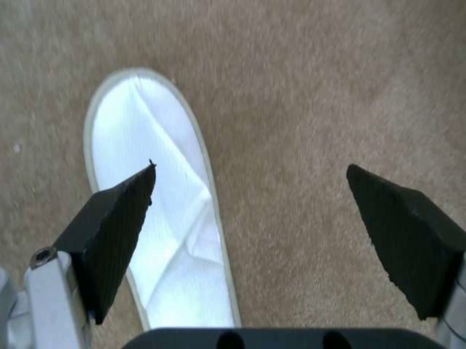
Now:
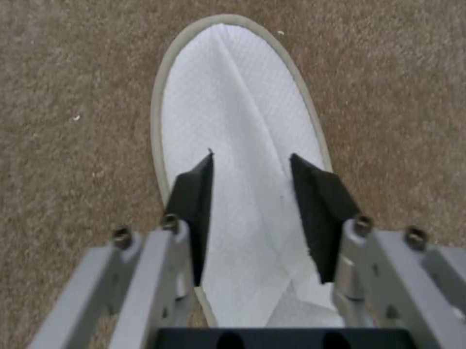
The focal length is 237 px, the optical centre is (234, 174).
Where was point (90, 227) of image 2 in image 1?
[32, 228]
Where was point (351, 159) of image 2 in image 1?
[223, 163]
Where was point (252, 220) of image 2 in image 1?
[154, 208]
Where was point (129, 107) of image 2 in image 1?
[61, 138]
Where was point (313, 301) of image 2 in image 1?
[196, 255]
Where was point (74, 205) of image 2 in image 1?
[18, 213]
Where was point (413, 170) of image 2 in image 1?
[264, 166]
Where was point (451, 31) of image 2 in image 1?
[286, 77]
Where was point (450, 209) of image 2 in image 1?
[286, 189]
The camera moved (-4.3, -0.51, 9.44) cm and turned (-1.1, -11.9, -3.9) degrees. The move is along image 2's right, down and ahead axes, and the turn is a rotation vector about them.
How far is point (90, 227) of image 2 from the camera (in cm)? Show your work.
Same point in image 1: (32, 228)
Lens distortion: small, but non-square pixels can throw off triangulation
Estimated depth ≈ 15.9 cm
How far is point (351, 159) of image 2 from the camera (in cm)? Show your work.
Same point in image 1: (223, 163)
Lens distortion: small
With the camera's turn undone = (223, 163) rotated by (1.1, 11.9, 3.9) degrees = (273, 159)
Parallax in x = 273 - 351 = -78 px
Pixels from centre = 273 - 234 = 39 px
Depth = (focal length × move right - pixels from centre × move ahead) / parallax = (237 × (-4.3) - 39 × 9.44) / (-78) = (-1019.1 - 368.16) / (-78) = -1387.26 / (-78) = 17.8 cm
